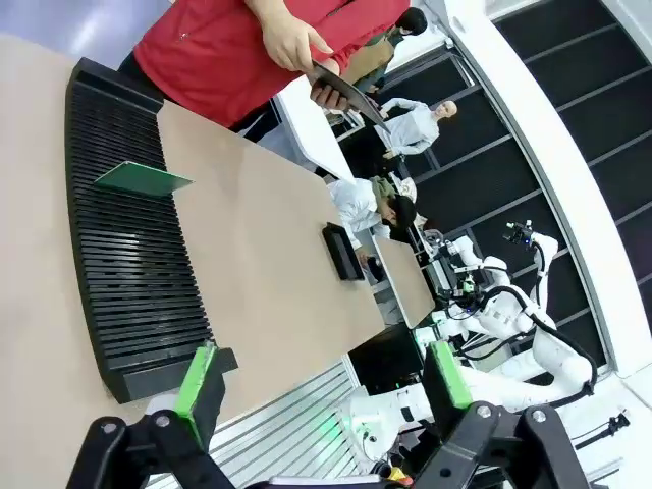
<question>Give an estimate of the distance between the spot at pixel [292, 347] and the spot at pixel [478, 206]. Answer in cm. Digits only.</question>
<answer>463</answer>
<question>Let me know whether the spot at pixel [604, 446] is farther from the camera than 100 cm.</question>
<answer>yes</answer>
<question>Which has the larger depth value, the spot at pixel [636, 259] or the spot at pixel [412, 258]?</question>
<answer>spot at pixel [636, 259]</answer>
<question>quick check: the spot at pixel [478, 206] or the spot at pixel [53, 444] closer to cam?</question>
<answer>spot at pixel [53, 444]</answer>
